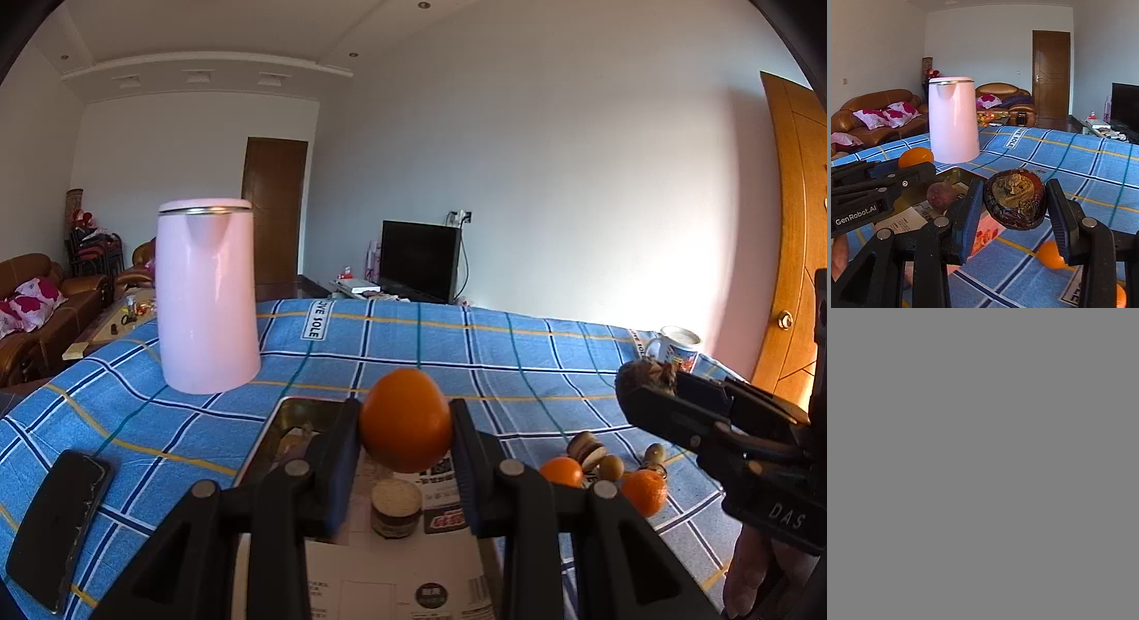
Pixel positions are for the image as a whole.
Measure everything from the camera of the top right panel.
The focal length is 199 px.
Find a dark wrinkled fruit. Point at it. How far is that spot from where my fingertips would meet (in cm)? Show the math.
Where the fingertips would meet: pixel (1014, 187), depth ≈ 12.9 cm
Dark wrinkled fruit: pixel (1015, 199), depth ≈ 10.2 cm
Ahead = object depth - fingertip depth = 10.2 - 12.9 = -2.7 cm
Right of the fingertips ≈ 0.0 cm
Down from the fingertips ≈ -0.1 cm
Distance = √(ahead² + right² + down²) = √((-2.7)² + 0.0² + (-0.1)²) = 2.7 cm
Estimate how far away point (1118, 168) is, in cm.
39.0
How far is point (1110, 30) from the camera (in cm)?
220.8
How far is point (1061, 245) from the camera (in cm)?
7.3
